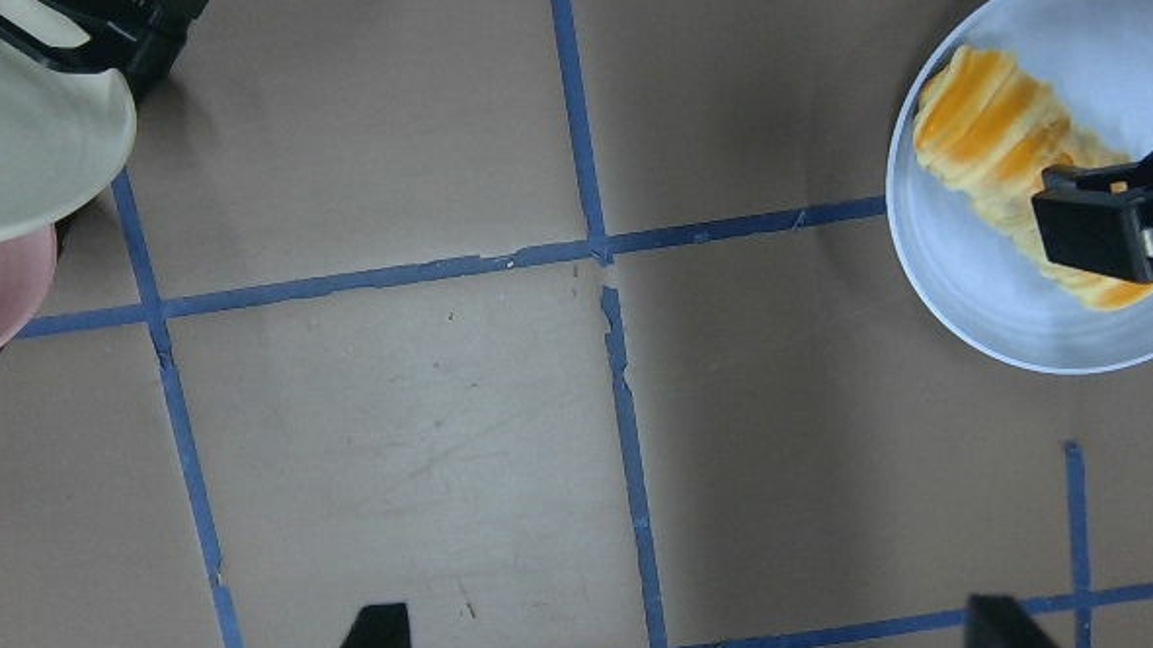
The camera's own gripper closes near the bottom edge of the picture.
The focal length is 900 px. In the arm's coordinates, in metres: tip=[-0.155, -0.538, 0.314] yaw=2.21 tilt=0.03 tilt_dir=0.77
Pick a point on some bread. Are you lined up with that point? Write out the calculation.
Bread: pixel (992, 125)
Going straight down, the gripper lands at: (635, 314)
Gap right in the picture ~ 0.165 m
Gap up in the picture ~ 0.094 m
Picture right, in the arm's axes = (cos(yaw), sin(yaw)) = (cos(2.21), sin(2.21)) = (-0.597, 0.803)
Picture up, in the arm's axes = (-sin(yaw), cos(yaw)) = (-0.803, -0.597)
Move = gap right * picture right + gap up * picture up = 0.165 * (-0.597, 0.803) + 0.094 * (-0.803, -0.597) = (-0.174, 0.076) m
Goal = tip + move = (-0.155, -0.538) + (-0.174, 0.076) = (-0.329, -0.462) m
Distance to move = sqrt((-0.174)**2 + 0.076**2) = 0.190 m
Lined up (within 0.02 m)? 0.190 >= 0.02, so no
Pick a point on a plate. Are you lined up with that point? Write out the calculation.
Plate: pixel (1126, 40)
Going straight down, the gripper lands at: (635, 314)
Gap right in the picture ~ 0.246 m
Gap up in the picture ~ 0.136 m
Picture right, in the arm's axes = (cos(yaw), sin(yaw)) = (cos(2.21), sin(2.21)) = (-0.597, 0.803)
Picture up, in the arm's axes = (-sin(yaw), cos(yaw)) = (-0.803, -0.597)
Move = gap right * picture right + gap up * picture up = 0.246 * (-0.597, 0.803) + 0.136 * (-0.803, -0.597) = (-0.256, 0.116) m
Goal = tip + move = (-0.155, -0.538) + (-0.256, 0.116) = (-0.411, -0.422) m
Distance to move = sqrt((-0.256)**2 + 0.116**2) = 0.281 m
Lined up (within 0.02 m)? 0.281 >= 0.02, so no
